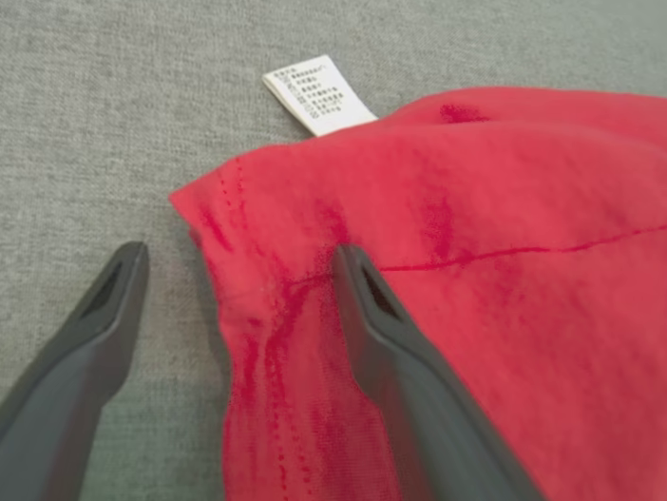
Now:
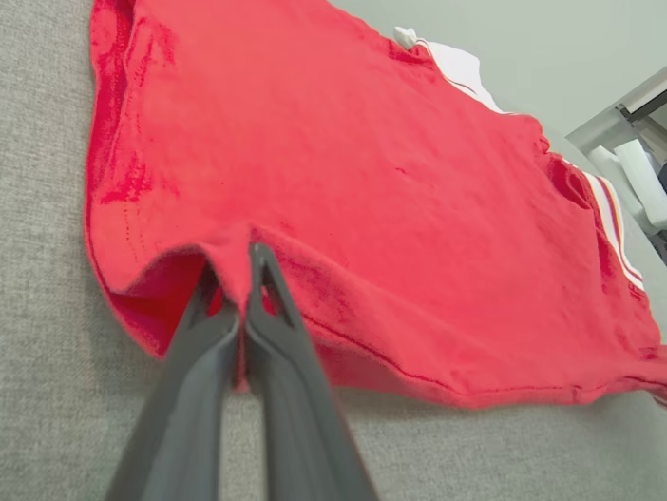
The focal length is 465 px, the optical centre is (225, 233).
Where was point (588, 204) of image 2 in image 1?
out of view
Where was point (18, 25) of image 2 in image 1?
out of view
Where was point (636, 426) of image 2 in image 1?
out of view
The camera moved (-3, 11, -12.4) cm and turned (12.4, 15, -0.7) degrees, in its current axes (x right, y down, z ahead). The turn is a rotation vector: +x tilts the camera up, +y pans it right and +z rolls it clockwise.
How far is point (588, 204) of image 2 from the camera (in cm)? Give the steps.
Same point in image 1: out of view, so can't triangulate
Depth by eye: about 36.6 cm
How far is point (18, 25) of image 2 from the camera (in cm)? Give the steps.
Same point in image 1: out of view, so can't triangulate
Depth by eye: about 18.2 cm
